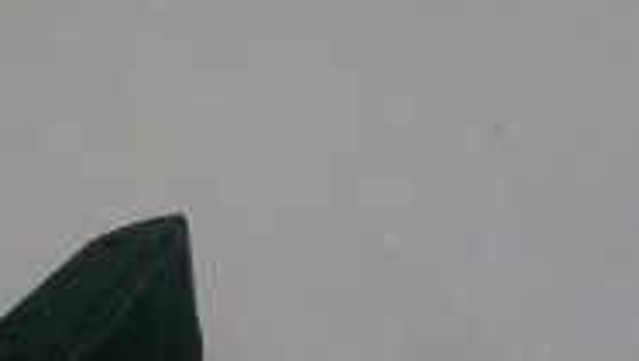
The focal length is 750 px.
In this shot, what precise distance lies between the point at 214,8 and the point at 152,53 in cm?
3.6

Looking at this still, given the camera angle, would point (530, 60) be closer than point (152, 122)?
No

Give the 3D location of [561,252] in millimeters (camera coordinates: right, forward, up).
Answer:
(71, 212, -21)

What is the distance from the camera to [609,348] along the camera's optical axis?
18.9 cm

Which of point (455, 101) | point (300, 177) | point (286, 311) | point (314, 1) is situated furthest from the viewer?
point (314, 1)

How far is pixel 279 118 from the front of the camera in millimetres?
231

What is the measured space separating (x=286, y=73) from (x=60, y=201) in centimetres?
8.7

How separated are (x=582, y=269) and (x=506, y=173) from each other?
42 mm

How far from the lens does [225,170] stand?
0.21 meters

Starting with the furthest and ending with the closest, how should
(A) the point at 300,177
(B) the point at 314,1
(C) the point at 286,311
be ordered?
(B) the point at 314,1
(A) the point at 300,177
(C) the point at 286,311

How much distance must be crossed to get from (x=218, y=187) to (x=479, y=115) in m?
0.10

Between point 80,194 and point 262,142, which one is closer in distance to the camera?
point 80,194

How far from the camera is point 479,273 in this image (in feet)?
0.66

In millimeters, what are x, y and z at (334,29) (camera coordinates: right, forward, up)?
(6, 276, 55)

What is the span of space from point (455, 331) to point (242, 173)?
0.07 m

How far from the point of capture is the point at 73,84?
0.22 metres

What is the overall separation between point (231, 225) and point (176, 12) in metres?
0.10

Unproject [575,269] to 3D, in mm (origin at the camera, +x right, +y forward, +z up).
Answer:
(74, 208, -26)

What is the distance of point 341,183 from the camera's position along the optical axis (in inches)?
8.48

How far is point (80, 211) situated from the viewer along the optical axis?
0.19 meters

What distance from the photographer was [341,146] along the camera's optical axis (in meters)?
0.23

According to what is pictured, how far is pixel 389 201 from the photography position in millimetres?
214
